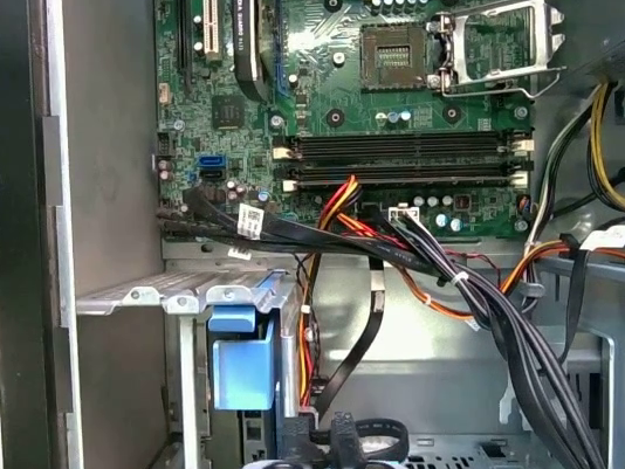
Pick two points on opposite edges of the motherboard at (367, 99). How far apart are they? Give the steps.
True size ≈ 24.1 cm
Edge pixels: (158, 99), (529, 99)
Size in the image = 529 - 158 = 371 px
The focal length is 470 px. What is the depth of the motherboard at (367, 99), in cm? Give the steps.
Depth = focal length * true size / size in the image = 470 * 24.1 / 371 = 30.5 cm
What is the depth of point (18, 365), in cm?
16.3
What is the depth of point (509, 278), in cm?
28.0
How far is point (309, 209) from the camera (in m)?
0.305
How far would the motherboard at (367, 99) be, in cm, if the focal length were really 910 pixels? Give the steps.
Depth = focal length * true size / size in the image = 910 * 24.1 / 371 = 59.1 cm
